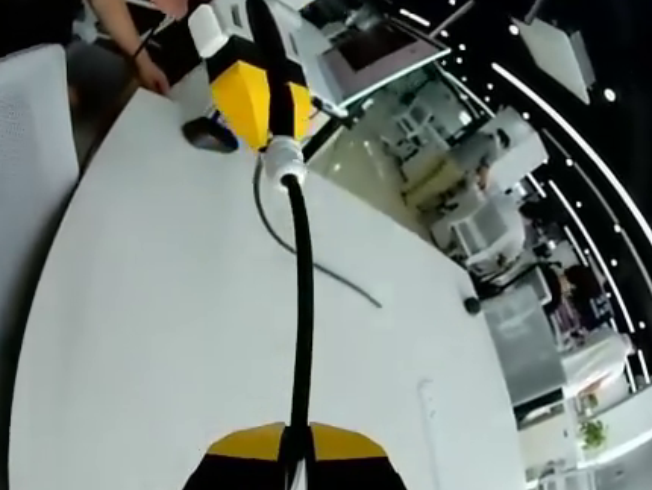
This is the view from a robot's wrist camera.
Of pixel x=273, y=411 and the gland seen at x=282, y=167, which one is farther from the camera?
Pixel x=273, y=411.
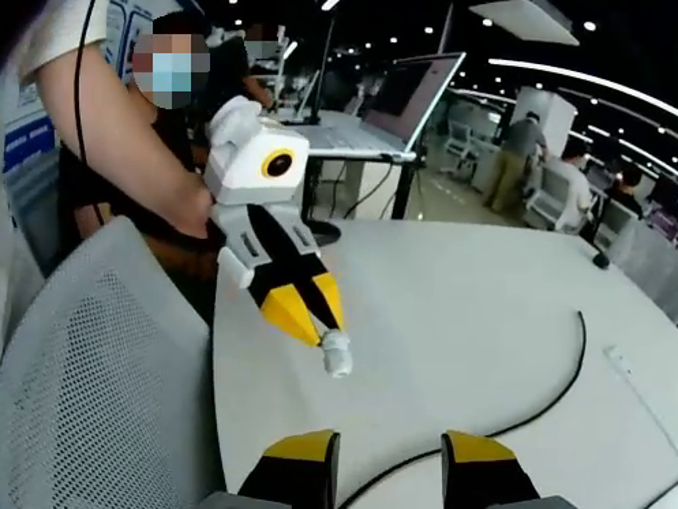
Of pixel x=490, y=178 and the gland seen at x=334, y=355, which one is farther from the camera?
Pixel x=490, y=178.
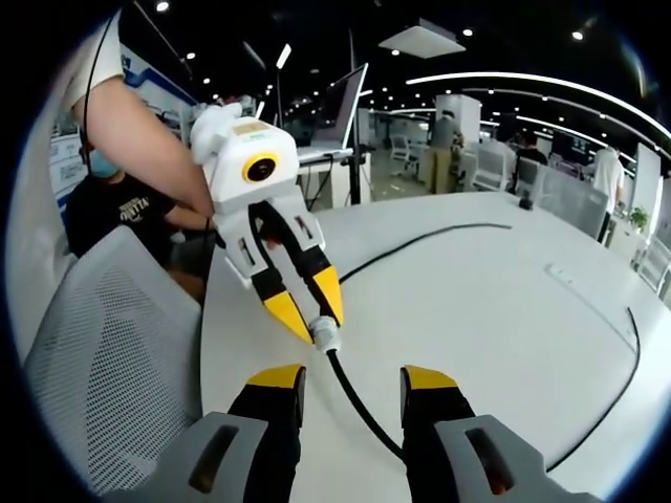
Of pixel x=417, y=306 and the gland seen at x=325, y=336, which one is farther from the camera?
Pixel x=417, y=306.
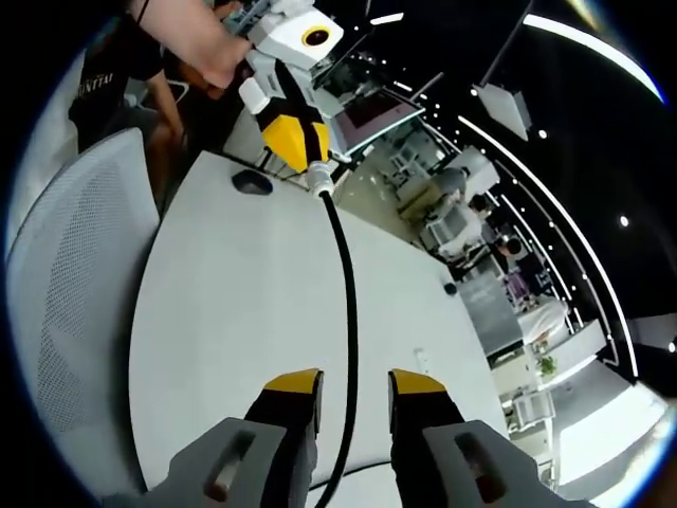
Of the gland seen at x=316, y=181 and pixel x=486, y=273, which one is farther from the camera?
Pixel x=486, y=273.
